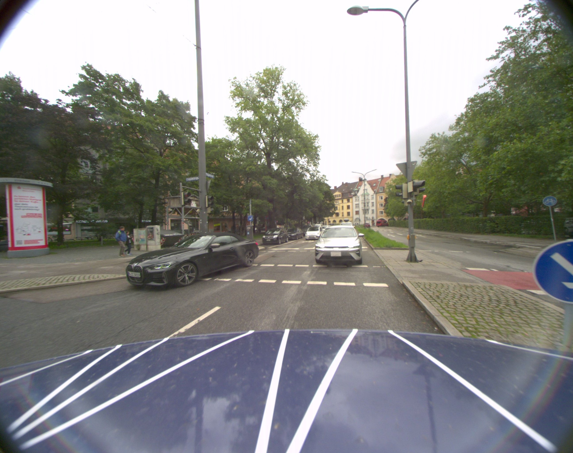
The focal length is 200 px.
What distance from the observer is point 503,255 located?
1005 cm

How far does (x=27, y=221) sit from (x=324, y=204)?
6038 centimetres

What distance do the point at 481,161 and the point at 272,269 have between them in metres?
21.0

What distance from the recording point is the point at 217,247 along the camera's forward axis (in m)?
7.13

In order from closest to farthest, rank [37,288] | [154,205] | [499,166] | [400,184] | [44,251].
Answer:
[37,288]
[44,251]
[499,166]
[154,205]
[400,184]

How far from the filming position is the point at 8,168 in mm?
12320

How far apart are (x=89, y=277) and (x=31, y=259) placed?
25.9 ft

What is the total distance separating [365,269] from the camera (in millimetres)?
7505

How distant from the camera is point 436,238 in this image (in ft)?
70.4

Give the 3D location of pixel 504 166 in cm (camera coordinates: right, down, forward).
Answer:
(1382, -395, 1280)

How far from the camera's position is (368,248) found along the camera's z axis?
43.6 feet

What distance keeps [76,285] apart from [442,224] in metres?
37.4

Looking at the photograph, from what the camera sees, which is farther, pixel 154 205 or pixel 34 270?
pixel 154 205

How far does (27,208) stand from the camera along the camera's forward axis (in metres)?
11.1

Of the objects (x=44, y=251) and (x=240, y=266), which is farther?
(x=44, y=251)

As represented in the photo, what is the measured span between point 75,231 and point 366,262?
49389 mm

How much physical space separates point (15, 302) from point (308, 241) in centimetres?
1941

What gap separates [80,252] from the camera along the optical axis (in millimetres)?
13815

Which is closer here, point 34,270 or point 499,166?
point 34,270

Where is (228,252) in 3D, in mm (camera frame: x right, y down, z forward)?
(-2024, 807, 6917)

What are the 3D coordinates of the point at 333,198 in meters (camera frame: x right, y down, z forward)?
(15.48, -10.09, 68.27)

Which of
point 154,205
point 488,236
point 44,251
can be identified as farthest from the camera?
point 488,236

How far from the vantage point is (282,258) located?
10688 millimetres
